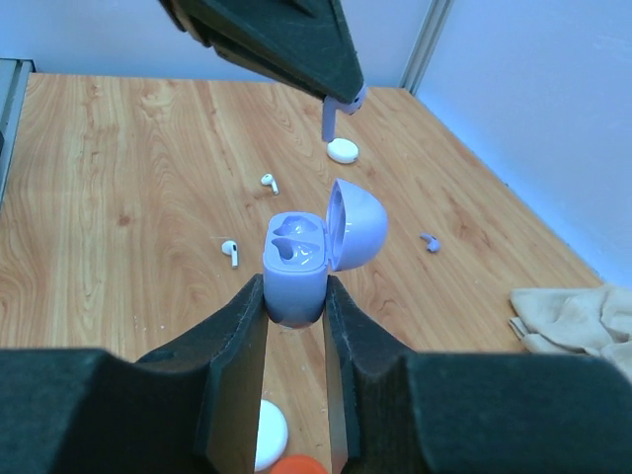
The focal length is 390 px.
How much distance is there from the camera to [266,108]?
66.4cm

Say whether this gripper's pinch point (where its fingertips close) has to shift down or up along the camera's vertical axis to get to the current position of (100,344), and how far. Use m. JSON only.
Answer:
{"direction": "down", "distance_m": 0.072}

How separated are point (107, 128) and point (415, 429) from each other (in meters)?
0.595

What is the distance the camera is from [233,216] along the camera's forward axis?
18.10 inches

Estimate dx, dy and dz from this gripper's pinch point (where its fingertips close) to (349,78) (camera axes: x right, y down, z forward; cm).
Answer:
(2.1, -8.3, 0.7)

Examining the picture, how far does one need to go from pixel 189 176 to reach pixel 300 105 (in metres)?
0.294

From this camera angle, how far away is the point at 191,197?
1.529ft

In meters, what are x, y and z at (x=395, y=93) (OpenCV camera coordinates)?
(0.180, -0.308, 0.836)

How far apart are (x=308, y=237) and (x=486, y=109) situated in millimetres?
703

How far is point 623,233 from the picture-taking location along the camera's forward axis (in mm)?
526

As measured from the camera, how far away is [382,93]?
0.820 m

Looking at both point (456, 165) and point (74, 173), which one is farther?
point (456, 165)

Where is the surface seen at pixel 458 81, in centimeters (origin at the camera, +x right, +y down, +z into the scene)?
(29.0, -30.5, 75.9)

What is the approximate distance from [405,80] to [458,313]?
0.625 meters

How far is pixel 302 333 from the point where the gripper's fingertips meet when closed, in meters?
0.233

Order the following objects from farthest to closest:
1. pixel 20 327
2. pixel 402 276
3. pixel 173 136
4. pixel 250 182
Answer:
pixel 173 136 > pixel 250 182 > pixel 402 276 > pixel 20 327

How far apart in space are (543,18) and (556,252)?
14.34 inches

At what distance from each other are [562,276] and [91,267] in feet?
1.879

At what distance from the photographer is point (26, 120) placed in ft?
1.642

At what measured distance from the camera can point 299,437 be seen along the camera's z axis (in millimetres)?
302

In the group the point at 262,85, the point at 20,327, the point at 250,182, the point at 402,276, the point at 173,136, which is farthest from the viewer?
the point at 262,85

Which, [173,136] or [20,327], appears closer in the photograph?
[20,327]

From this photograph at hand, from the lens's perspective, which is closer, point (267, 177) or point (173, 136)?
point (267, 177)

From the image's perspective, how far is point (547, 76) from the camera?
59.6 centimetres

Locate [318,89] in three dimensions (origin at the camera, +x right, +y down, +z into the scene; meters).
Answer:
(0.002, -0.061, 0.160)

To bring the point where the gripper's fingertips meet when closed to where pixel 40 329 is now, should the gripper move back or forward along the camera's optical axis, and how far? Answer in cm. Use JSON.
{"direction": "forward", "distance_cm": 16.8}

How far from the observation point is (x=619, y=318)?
1.458 ft
